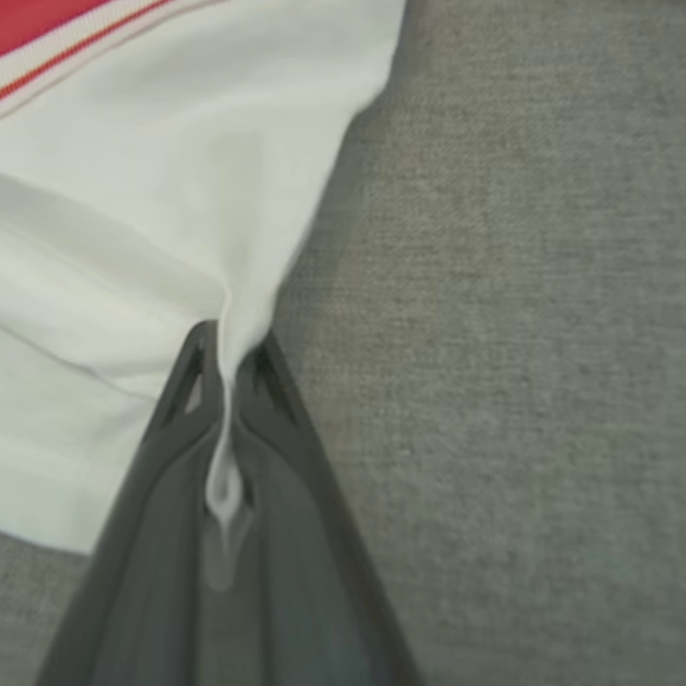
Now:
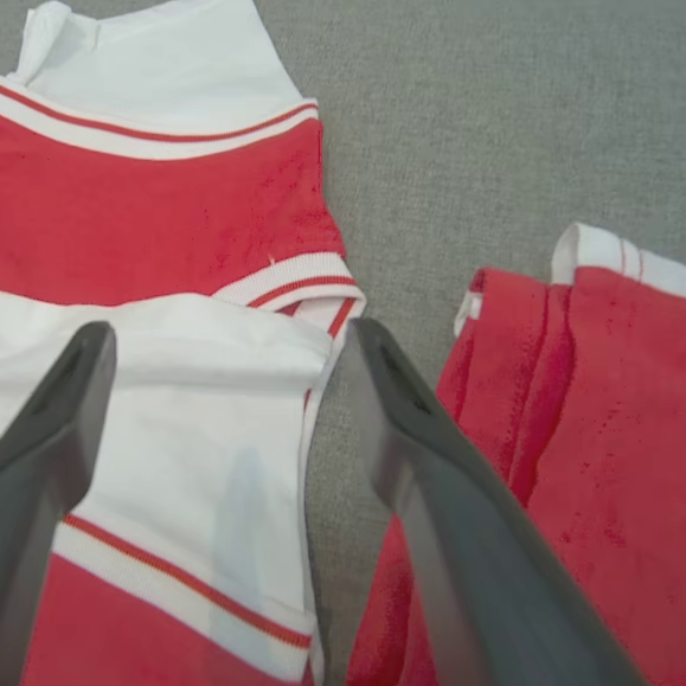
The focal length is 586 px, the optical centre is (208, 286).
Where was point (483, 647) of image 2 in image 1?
on the gripper
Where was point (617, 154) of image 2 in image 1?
out of view
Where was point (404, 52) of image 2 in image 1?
out of view
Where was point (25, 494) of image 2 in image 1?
on the gripper
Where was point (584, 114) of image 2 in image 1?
out of view
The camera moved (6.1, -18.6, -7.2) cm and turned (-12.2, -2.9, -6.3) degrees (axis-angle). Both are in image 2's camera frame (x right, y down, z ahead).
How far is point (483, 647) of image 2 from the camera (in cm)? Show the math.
In image 1: it moves with the camera, so can't triangulate
Estimated depth: about 5.8 cm
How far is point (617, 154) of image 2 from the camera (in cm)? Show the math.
In image 1: out of view, so can't triangulate
Estimated depth: about 21.3 cm
